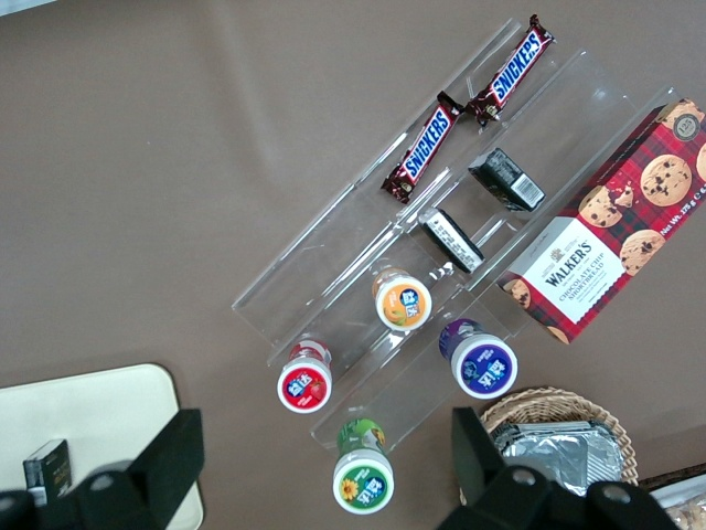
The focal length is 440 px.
Q1. Guess how far the spot at pixel <330, 452> is from the lens.
A1. Approximately 58.8 cm

Q2. How far does the camera sit from the spot at pixel <436, 285>?
A2. Approximately 56.0 cm

Q3. I'm checking: the spot at pixel <271, 488> further than 86 cm from the camera? (yes/no)
A3. No

Q4. From the viewpoint of this shot, is the spot at pixel <178, 78> under 20 cm away? (yes/no)
A4. No

Q5. Quick one: depth of the spot at pixel <271, 17>?
A5. Approximately 53.1 cm

